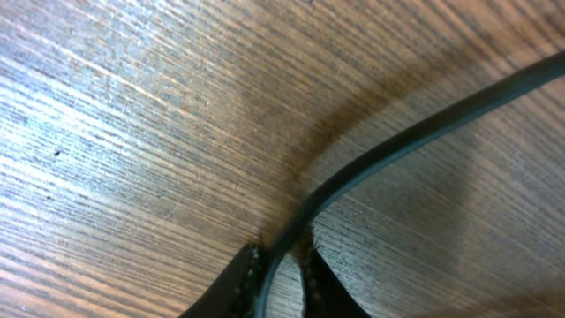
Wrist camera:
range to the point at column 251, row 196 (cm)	9
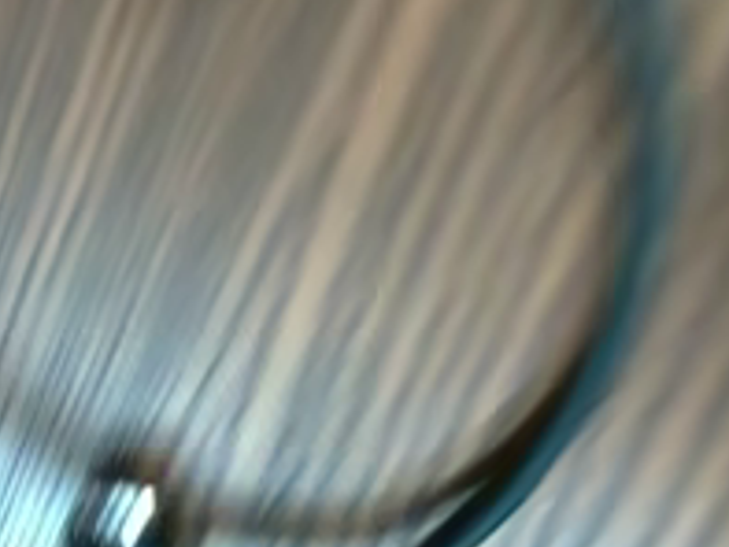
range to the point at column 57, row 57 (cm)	14
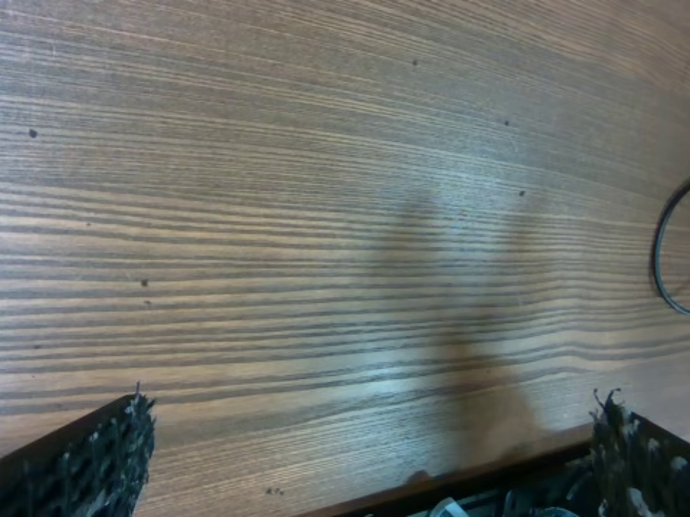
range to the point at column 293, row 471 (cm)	32
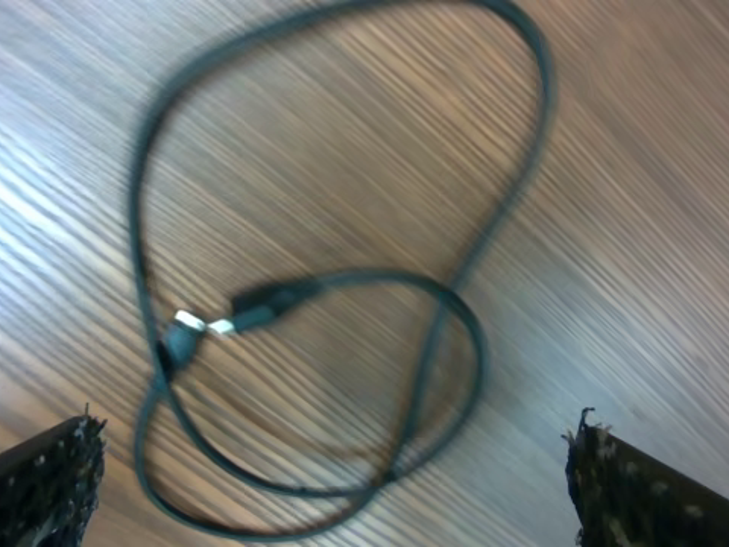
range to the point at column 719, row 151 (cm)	23
